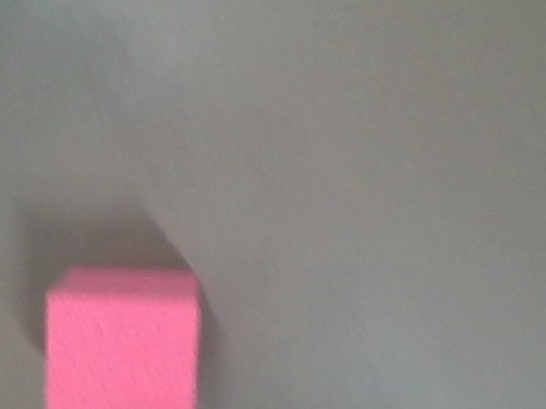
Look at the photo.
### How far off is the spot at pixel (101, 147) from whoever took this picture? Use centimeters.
31.6

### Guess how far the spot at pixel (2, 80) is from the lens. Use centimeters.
30.7

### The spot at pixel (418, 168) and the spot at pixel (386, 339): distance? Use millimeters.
85

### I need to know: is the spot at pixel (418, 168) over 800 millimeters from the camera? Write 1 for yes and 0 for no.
0

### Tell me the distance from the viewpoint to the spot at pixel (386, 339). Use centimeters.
34.3

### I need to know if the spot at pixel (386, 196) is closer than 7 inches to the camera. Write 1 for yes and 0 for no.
0

